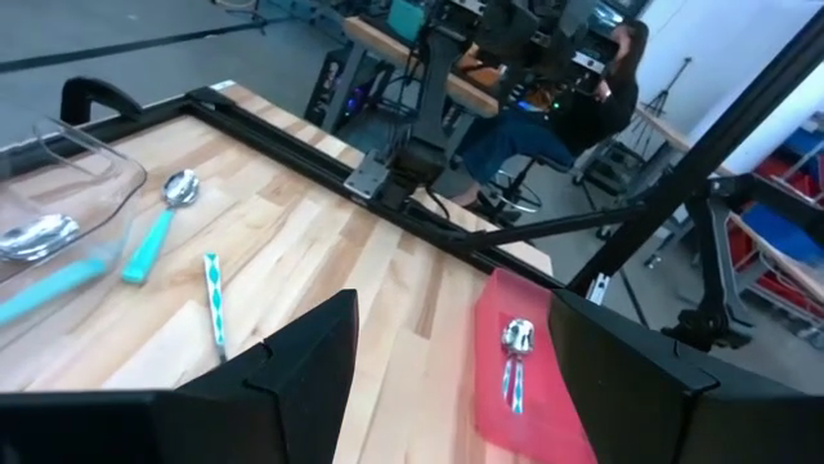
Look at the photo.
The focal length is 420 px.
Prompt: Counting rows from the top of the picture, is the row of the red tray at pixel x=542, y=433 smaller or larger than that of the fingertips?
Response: Larger.

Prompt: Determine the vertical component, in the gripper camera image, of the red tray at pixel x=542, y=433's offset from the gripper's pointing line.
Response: Down: 30 cm.

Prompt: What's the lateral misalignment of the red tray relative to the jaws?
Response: Right: 13 cm.

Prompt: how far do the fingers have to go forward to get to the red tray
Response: 25 cm.

